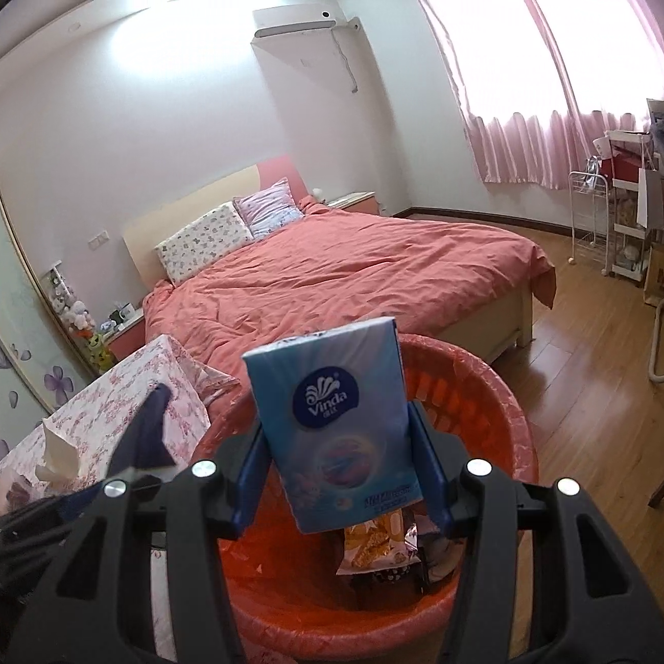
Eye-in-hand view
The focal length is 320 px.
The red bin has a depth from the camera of 16.8 cm.
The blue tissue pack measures 4.7 cm across.
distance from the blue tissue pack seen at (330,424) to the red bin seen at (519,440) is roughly 14.2 cm
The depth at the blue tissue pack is 9.5 cm.
